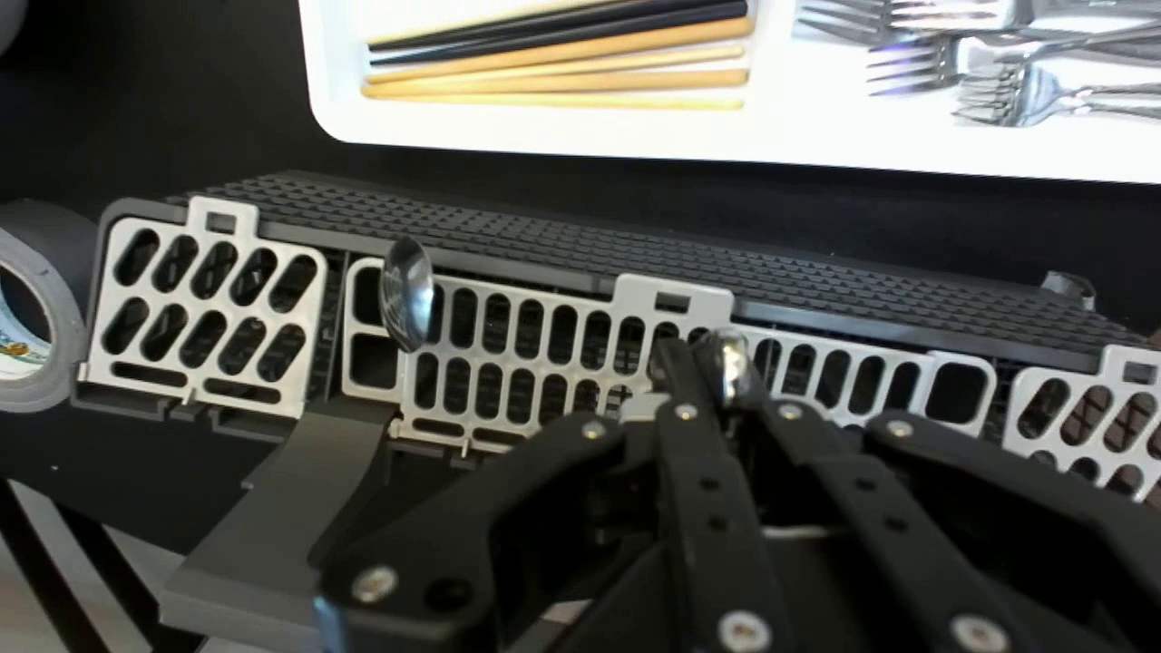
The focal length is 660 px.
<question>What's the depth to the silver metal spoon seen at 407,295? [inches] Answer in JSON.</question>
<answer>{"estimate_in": 8.3}</answer>
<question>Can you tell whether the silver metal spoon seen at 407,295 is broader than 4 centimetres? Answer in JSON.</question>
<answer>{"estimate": false}</answer>
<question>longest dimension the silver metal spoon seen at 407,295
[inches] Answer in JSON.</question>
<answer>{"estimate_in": 1.5}</answer>
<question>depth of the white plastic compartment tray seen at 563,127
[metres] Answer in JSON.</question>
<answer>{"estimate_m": 0.340}</answer>
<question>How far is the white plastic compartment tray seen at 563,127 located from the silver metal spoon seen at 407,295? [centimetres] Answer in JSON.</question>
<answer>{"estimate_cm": 16.4}</answer>
